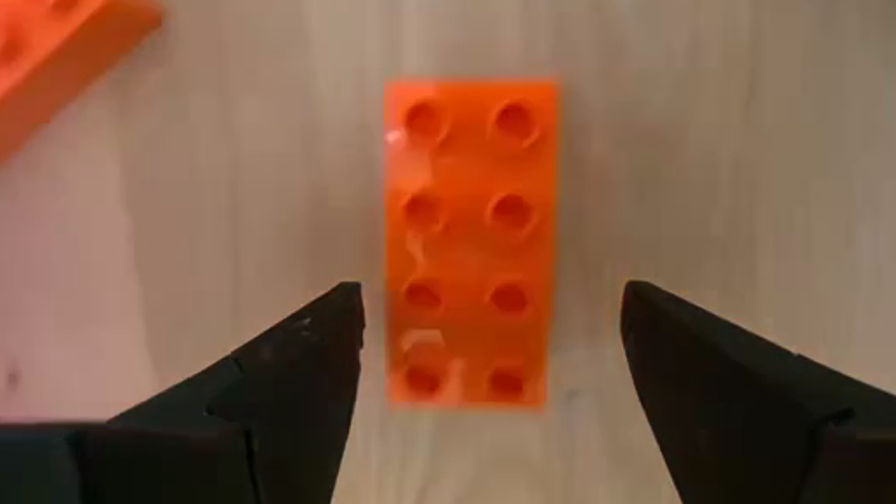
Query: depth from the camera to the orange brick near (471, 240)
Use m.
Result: I'd estimate 0.103 m.
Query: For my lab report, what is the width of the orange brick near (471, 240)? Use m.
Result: I'd put it at 0.031 m.
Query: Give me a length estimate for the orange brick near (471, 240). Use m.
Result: Roughly 0.061 m.
